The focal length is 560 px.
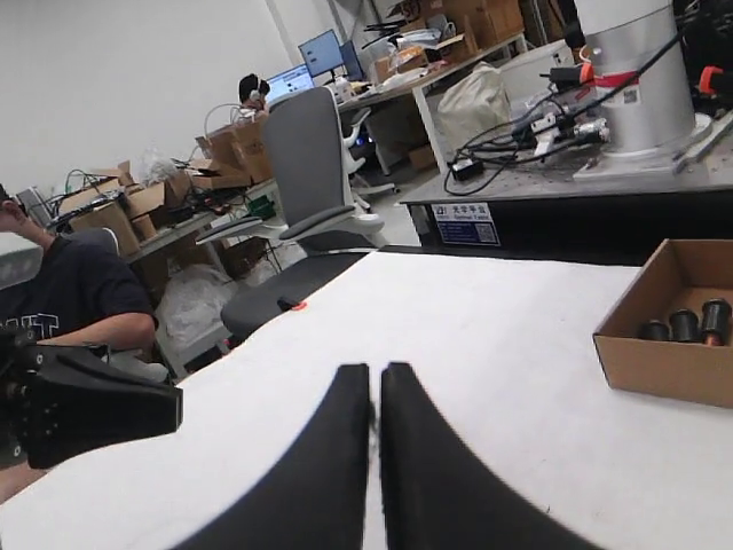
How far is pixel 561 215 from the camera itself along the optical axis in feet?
2.31

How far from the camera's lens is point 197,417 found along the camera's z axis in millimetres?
651

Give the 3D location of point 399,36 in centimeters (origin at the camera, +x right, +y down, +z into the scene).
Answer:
(17.8, -143.3, 376.0)

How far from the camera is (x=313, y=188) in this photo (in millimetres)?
1769

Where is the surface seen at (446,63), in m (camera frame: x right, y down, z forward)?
(0.494, -1.260, 3.786)

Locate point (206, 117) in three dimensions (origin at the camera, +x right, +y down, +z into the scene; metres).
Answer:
(-1.245, -1.007, 4.244)

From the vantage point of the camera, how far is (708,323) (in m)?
0.43

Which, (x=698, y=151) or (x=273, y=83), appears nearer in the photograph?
(x=698, y=151)

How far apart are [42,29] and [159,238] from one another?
214.0 centimetres

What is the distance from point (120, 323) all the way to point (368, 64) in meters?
3.46

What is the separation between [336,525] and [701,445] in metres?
0.38

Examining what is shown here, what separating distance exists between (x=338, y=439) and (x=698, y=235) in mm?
632

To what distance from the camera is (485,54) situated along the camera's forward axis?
13.088 feet

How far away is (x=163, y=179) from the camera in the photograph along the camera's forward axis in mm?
2480

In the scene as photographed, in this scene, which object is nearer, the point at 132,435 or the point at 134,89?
the point at 132,435

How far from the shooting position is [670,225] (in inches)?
24.43

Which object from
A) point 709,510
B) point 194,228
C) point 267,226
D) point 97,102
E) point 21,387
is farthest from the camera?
point 97,102

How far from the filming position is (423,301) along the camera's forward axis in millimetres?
701

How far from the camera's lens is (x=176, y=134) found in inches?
160.98

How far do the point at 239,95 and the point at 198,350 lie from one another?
2585 mm

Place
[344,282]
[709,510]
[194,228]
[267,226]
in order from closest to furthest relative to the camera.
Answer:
1. [709,510]
2. [344,282]
3. [267,226]
4. [194,228]

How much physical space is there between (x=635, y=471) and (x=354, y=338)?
373mm
